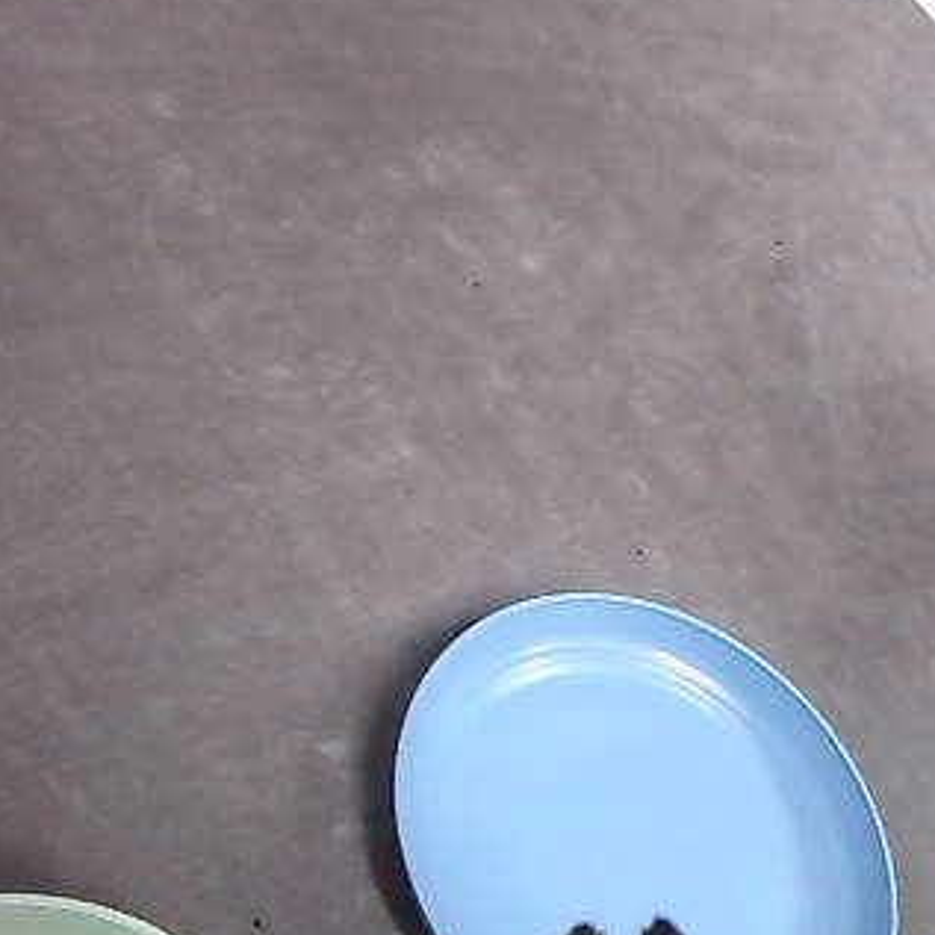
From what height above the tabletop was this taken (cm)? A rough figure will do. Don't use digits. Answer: forty centimetres
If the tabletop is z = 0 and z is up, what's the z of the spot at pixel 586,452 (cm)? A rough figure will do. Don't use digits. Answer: zero centimetres
